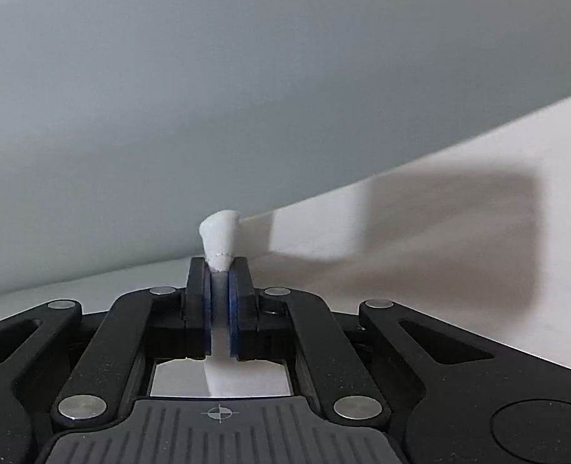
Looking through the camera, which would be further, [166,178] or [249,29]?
[166,178]

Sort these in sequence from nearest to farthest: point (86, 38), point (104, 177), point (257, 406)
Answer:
point (257, 406), point (86, 38), point (104, 177)

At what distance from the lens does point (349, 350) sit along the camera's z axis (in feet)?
0.270

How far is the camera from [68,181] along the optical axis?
346mm

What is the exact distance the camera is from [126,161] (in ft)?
1.137

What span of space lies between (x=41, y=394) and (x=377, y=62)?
335 mm

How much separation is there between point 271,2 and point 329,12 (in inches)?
1.78

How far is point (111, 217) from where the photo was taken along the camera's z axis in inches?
14.32

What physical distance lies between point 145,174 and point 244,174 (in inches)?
3.10

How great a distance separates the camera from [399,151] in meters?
0.374

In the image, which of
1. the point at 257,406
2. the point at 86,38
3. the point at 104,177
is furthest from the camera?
the point at 104,177

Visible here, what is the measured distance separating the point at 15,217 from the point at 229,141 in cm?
19.8

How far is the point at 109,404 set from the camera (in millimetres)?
62

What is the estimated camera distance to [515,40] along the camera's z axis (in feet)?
1.143

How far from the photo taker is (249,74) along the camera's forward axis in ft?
1.090

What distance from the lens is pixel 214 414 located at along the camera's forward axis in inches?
2.53

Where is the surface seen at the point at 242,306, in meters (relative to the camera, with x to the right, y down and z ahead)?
(-0.009, 0.017, 0.106)

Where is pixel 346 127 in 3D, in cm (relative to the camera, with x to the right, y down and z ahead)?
(4.9, -8.1, 35.9)

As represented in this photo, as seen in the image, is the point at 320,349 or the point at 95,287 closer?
the point at 320,349

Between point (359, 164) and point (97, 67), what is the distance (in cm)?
22.1

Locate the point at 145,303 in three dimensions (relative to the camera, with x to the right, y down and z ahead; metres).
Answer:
(-0.030, 0.016, 0.096)

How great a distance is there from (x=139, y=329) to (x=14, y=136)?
1.051 ft
